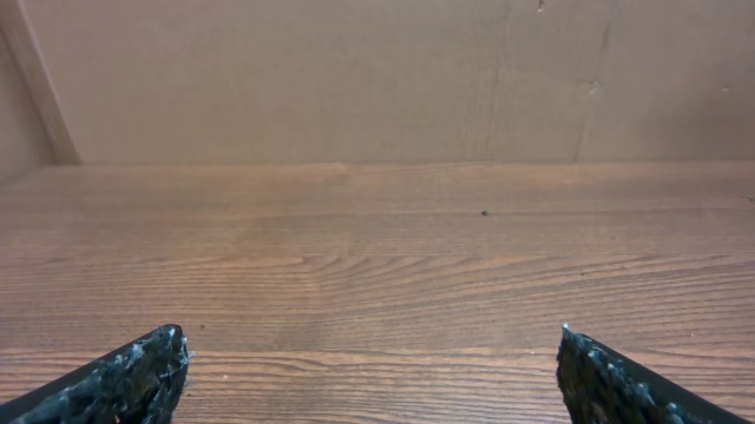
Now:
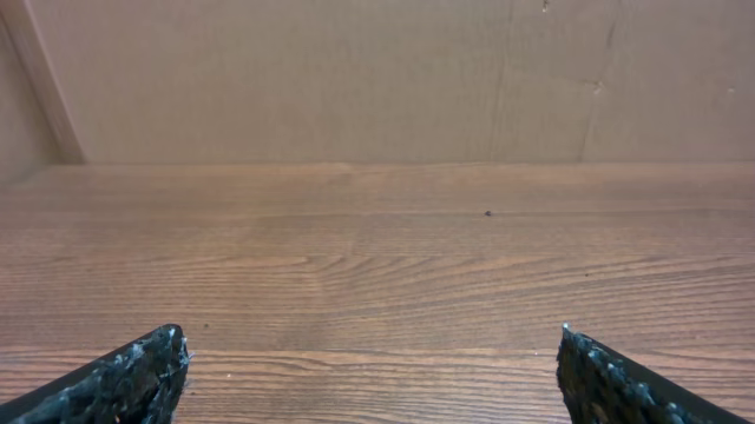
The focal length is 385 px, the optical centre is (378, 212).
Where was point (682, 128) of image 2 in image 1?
[677, 128]
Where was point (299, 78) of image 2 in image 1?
[295, 78]
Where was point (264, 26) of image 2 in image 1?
[260, 26]
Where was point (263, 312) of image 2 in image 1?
[260, 313]
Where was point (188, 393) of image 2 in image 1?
[184, 395]
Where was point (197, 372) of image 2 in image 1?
[193, 373]
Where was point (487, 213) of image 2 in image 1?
[484, 213]
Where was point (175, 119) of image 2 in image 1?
[170, 119]
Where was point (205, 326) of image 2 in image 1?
[202, 327]
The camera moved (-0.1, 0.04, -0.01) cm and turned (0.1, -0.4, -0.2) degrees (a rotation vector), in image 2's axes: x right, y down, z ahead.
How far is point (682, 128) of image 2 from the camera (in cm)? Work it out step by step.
Match in image 1: (677, 128)
Lens distortion: small
Corrected for the turn = (677, 128) rotated by (-0.1, 0.4, 0.2) degrees = (682, 129)
Disparity in y = 129 - 128 = 1 px, too small to triangulate
Estimated depth ~ 59.1 cm
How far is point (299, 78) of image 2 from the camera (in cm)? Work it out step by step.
Match in image 1: (295, 78)
Lens distortion: small
Corrected for the turn = (295, 78) rotated by (-0.1, 0.4, 0.2) degrees = (298, 79)
Disparity in x = 298 - 299 = -1 px, too small to triangulate
Estimated depth ~ 56.9 cm
